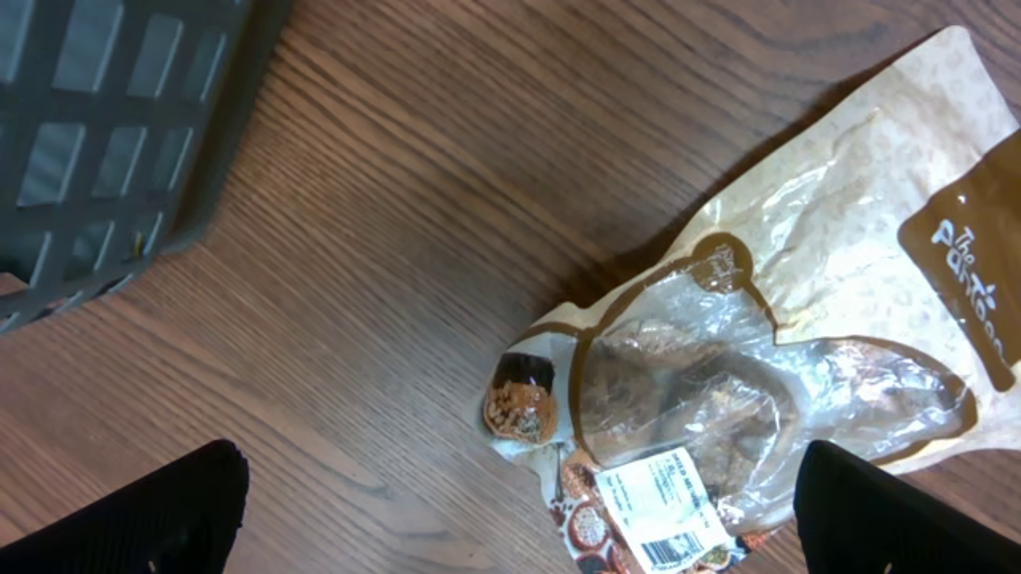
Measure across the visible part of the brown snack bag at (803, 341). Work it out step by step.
True span ≈ 13.2 cm
Edges: (705, 204), (897, 471)
Span in the image = sqrt((897 - 705)^2 + (471 - 204)^2) = 329 px
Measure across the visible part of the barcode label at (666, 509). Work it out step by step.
True span ≈ 3.8 cm
Edges: (620, 532), (703, 491)
Span in the image = sqrt((703 - 620)^2 + (532 - 491)^2) = 93 px
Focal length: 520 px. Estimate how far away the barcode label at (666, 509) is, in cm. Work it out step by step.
Depth = focal length * true span / span in the image = 520 * 3.8 / 93 = 21.2 cm
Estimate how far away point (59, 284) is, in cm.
17.2
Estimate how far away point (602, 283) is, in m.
0.221
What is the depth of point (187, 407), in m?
0.280
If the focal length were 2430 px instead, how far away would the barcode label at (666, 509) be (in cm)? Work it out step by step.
Depth = focal length * true span / span in the image = 2430 * 3.8 / 93 = 99.3 cm
